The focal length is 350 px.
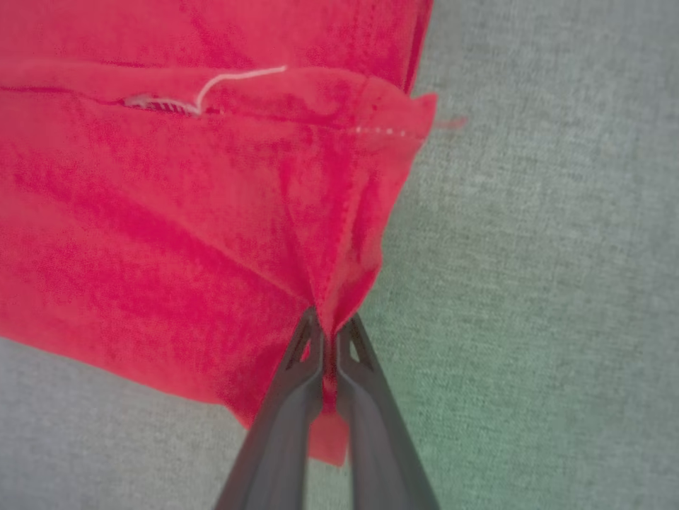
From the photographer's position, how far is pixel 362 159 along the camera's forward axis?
9.7 centimetres

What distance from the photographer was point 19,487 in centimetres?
12.3

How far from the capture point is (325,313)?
9.6cm

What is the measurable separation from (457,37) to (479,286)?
0.257ft

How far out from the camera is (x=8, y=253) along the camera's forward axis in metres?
0.11

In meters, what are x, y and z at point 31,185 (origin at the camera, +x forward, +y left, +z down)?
(0.105, 0.099, -0.023)

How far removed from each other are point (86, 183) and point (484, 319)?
0.436ft

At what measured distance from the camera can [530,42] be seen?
0.352 ft

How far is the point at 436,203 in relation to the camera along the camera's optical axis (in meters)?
0.11

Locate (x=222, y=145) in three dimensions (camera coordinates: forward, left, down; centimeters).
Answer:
(10.0, 3.4, -3.2)

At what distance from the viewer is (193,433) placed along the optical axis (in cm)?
11.7

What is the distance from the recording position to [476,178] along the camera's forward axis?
0.11 metres

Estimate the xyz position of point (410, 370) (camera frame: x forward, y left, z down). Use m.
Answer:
(0.113, -0.023, 0.037)

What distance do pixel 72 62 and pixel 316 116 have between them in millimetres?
78

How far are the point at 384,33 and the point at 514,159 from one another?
5.5 centimetres

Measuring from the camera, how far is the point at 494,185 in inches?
4.37

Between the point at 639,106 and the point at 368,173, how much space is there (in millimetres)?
86

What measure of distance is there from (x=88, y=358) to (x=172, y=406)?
33 mm
